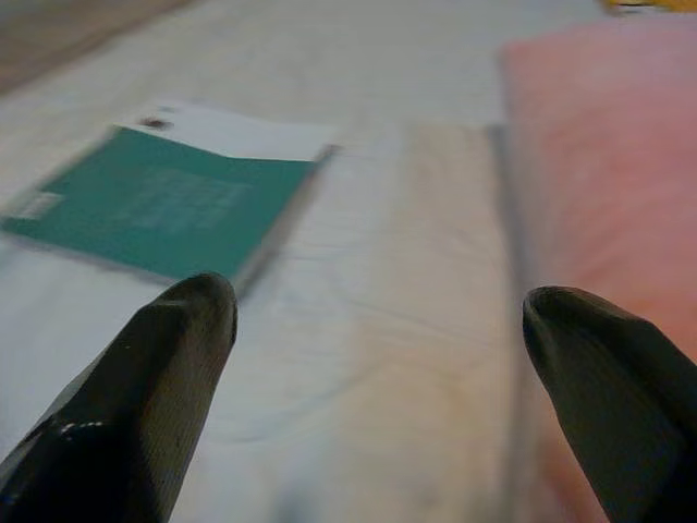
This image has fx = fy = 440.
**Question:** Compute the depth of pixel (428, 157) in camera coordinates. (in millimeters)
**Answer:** 413 millimeters

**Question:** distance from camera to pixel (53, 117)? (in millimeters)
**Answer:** 513 millimeters

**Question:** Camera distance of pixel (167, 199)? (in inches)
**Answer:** 14.1 inches

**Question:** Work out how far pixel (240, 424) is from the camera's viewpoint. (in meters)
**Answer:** 0.225 meters

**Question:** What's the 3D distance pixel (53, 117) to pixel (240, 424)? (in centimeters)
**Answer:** 47.8 centimeters

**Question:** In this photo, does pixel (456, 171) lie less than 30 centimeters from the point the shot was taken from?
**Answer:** No

